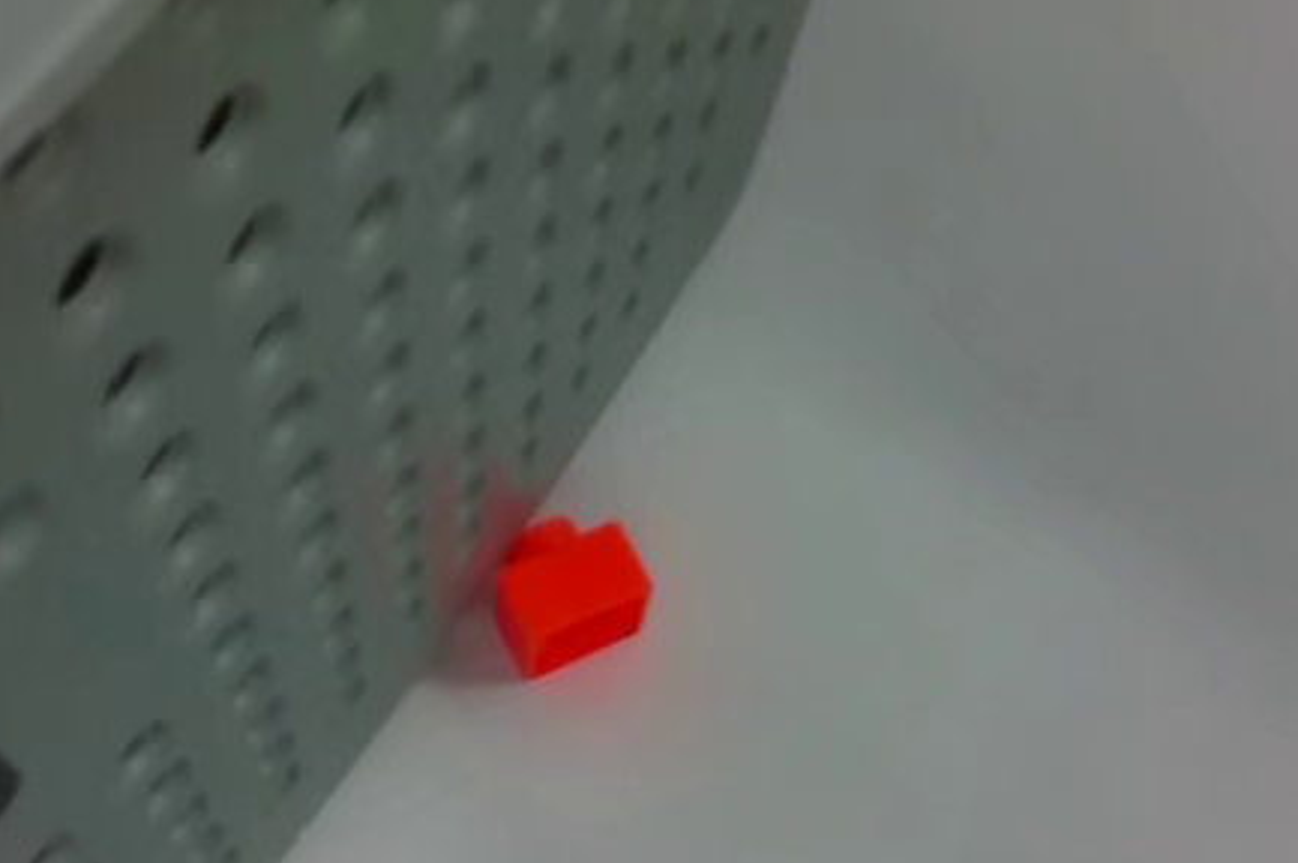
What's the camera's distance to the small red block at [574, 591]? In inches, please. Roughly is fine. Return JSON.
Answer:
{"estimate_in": 8}
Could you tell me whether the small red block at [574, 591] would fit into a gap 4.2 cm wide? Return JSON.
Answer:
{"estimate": true}
